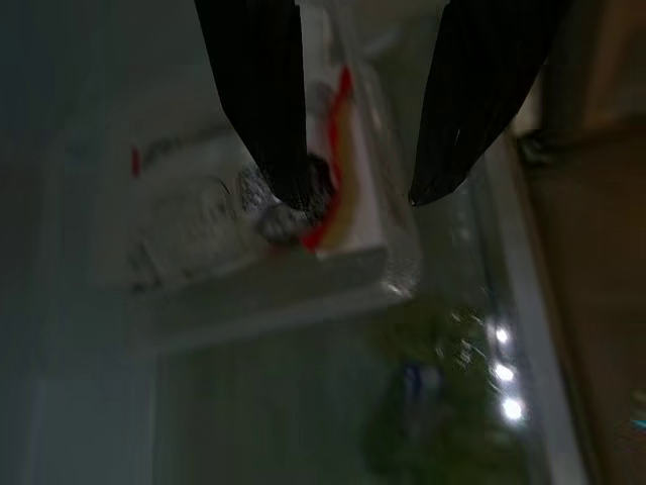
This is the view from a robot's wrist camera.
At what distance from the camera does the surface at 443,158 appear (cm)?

8.7 cm

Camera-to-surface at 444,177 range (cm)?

9.1 cm

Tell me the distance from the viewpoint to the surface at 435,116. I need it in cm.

8.6 cm

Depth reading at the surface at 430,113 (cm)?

8.9 cm

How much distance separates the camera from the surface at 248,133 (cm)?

8.3 cm

